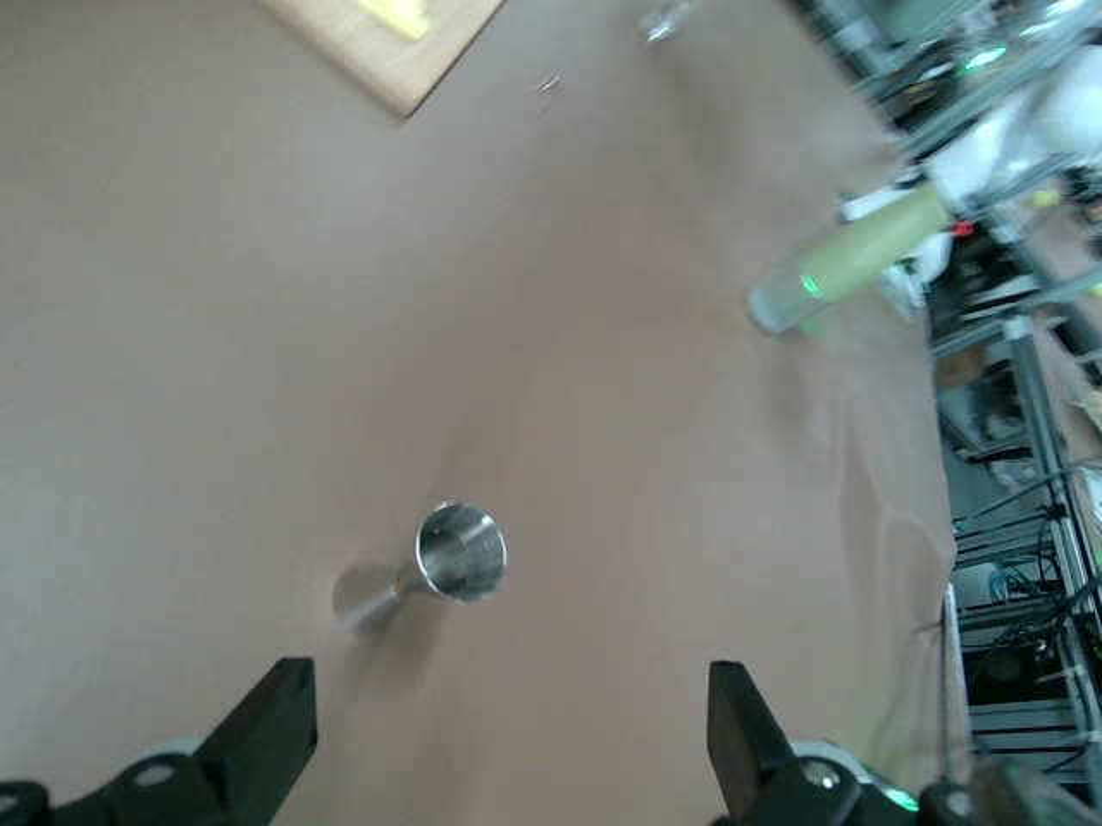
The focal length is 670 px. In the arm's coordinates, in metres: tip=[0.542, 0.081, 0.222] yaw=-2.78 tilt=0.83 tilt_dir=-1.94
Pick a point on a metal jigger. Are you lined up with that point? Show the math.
Metal jigger: pixel (457, 534)
Spot straight below the gripper: (265, 727)
Gap right in the picture ≈ 0.056 m
Gap up in the picture ≈ 0.086 m
Picture right, in the arm's axes = (cos(yaw), sin(yaw)) = (cos(-2.78), sin(-2.78)) = (-0.935, -0.354)
Picture up, in the arm's axes = (-sin(yaw), cos(yaw)) = (0.354, -0.935)
Move = gap right * picture right + gap up * picture up = 0.056 * (-0.935, -0.354) + 0.086 * (0.354, -0.935) = (-0.022, -0.100) m
Target = tip + move = (0.542, 0.081) + (-0.022, -0.100) = (0.520, -0.019) m
Distance to move = sqrt((-0.022)^2 + (-0.100)^2) = 0.102 m
Lined up (within 0.02 m)? 0.102 >= 0.02, so no
